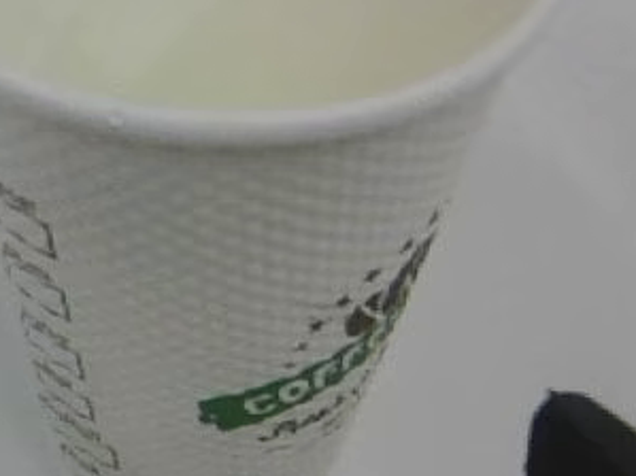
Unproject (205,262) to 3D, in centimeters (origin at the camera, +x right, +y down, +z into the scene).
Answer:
(-1.3, 0.3, 11.9)

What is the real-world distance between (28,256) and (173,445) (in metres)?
0.042

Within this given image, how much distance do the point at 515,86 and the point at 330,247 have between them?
0.199m

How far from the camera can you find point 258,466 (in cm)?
16.6

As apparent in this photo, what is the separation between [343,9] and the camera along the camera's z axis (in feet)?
0.562

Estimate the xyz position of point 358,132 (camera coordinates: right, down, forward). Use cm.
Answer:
(0.4, -1.1, 10.7)

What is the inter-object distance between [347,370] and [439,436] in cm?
6.8

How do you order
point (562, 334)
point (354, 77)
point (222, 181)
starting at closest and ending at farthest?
point (222, 181) → point (354, 77) → point (562, 334)

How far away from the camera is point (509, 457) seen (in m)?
0.217

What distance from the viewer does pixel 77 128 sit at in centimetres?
10.3

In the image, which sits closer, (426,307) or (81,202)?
(81,202)

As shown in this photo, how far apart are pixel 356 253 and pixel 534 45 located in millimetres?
214

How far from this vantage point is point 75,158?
107mm

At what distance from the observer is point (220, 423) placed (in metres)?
0.152

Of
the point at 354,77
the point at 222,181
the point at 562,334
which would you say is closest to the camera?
the point at 222,181

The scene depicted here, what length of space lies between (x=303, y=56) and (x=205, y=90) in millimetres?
21

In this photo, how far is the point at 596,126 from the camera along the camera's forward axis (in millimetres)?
299

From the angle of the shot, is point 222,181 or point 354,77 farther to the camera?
point 354,77

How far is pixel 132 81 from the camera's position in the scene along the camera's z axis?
0.185 meters

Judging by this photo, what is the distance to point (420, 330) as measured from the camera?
0.238 meters

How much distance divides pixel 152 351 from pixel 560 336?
13.0 centimetres

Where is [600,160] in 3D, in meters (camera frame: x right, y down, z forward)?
(0.074, -0.021, 0.288)
